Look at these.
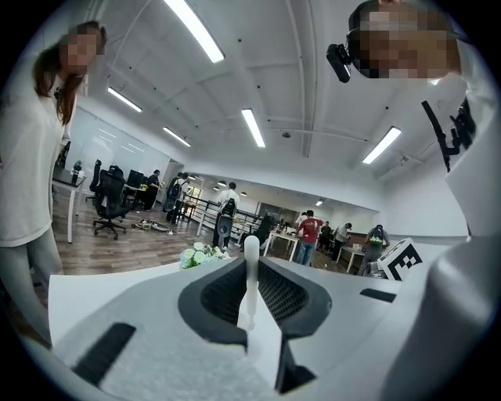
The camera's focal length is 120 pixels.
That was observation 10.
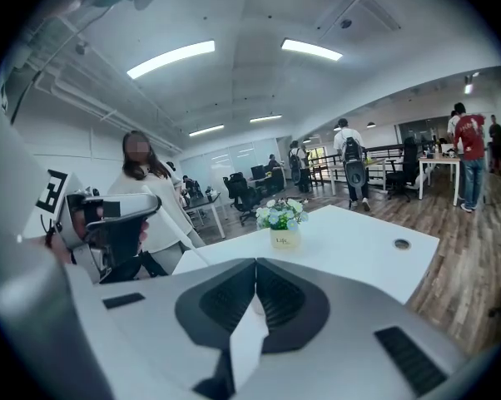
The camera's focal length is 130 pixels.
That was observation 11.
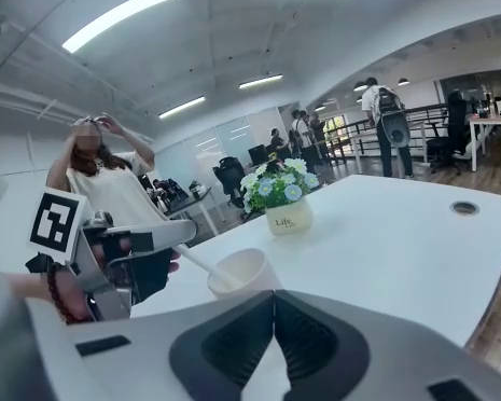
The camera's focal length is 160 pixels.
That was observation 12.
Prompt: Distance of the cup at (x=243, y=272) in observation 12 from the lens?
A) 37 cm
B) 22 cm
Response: B)

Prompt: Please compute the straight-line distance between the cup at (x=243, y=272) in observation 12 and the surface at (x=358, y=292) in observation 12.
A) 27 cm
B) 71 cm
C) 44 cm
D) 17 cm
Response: D)

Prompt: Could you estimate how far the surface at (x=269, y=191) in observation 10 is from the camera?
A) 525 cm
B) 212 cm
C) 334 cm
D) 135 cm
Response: A)

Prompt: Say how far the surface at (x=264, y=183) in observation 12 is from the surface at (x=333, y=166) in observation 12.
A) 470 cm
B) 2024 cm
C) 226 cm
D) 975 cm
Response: A)

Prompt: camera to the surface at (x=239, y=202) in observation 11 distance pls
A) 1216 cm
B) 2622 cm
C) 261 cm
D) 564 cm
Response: C)

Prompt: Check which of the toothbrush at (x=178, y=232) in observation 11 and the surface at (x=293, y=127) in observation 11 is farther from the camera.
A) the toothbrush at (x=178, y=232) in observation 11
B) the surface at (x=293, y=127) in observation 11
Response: B)

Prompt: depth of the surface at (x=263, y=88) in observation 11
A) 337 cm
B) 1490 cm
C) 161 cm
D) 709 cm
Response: A)

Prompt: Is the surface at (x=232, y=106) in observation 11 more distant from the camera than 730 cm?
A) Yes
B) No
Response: B)

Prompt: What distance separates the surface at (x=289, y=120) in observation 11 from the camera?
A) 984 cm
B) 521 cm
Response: B)

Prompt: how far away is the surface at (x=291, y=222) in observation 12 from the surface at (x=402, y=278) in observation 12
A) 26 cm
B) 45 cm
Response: A)

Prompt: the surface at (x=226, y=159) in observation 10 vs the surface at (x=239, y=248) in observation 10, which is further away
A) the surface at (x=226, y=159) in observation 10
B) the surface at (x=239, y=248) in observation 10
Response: A)

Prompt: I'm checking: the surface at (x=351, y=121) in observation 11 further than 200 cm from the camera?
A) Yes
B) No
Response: A)

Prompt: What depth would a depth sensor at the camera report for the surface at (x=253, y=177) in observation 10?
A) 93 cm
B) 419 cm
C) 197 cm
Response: B)

